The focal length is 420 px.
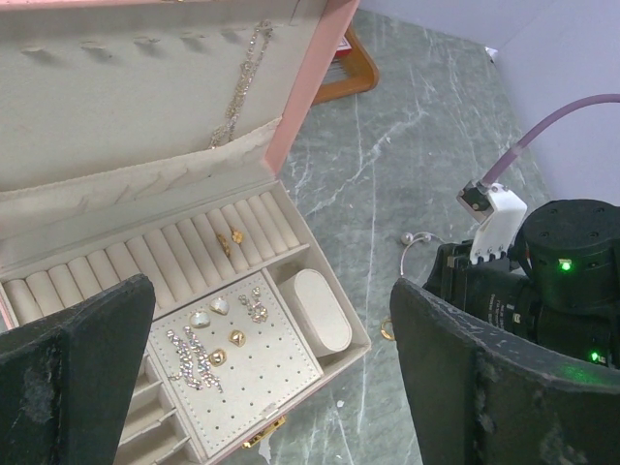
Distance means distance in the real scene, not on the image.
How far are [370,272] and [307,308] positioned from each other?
0.171 metres

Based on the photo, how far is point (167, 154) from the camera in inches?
11.22

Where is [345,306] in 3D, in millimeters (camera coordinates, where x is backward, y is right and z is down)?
(-355, 29, 62)

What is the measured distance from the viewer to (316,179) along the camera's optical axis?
1.655 ft

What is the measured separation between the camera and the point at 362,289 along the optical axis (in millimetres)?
475

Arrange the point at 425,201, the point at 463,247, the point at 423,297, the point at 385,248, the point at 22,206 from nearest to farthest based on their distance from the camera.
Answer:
the point at 423,297, the point at 22,206, the point at 463,247, the point at 385,248, the point at 425,201

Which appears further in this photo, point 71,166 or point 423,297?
point 71,166

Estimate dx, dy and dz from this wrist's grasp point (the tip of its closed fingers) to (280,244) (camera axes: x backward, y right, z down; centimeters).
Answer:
(-21.6, -1.2, -0.8)

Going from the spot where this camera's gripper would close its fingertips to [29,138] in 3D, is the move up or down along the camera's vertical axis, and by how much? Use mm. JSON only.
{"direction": "up", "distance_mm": 67}

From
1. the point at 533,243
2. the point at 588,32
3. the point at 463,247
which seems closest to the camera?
the point at 533,243

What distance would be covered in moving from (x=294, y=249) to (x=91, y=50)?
214 mm

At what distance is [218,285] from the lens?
316 millimetres

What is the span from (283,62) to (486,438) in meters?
0.264

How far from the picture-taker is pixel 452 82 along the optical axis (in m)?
0.738

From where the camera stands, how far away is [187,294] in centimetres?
30.8

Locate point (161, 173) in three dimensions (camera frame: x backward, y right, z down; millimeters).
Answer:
(-280, -101, -40)

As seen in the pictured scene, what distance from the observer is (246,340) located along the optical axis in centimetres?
30.9

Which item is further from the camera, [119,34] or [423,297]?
[119,34]

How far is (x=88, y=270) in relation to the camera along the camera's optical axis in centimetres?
28.1

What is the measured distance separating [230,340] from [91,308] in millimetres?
206

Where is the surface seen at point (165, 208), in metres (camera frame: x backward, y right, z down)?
(-0.312, -0.110, -0.018)

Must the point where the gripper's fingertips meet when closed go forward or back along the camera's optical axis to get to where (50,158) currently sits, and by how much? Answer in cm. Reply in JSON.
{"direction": "forward", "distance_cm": 7.7}

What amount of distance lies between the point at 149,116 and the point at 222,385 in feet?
0.602

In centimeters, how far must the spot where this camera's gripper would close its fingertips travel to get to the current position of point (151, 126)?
16.0

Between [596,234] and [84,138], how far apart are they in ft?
1.035

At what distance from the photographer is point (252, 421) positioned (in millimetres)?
285

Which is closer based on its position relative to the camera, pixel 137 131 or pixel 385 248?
pixel 137 131
